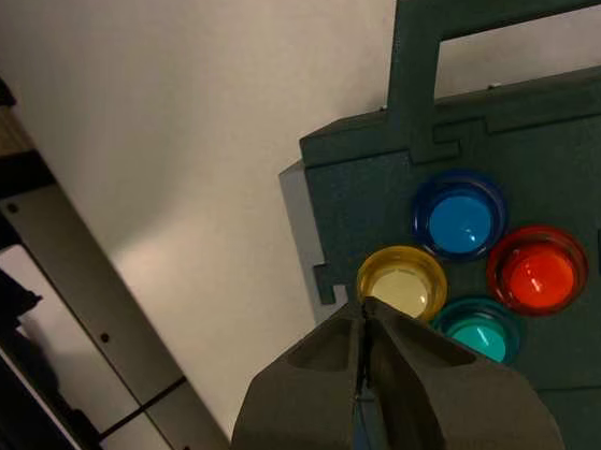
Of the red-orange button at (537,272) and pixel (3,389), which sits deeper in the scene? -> pixel (3,389)
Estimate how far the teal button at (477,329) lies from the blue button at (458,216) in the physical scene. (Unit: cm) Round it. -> 4
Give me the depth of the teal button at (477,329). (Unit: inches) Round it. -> 6
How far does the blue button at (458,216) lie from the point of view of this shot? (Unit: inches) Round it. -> 6
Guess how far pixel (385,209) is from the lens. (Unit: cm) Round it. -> 16
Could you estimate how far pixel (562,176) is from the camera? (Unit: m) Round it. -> 0.14
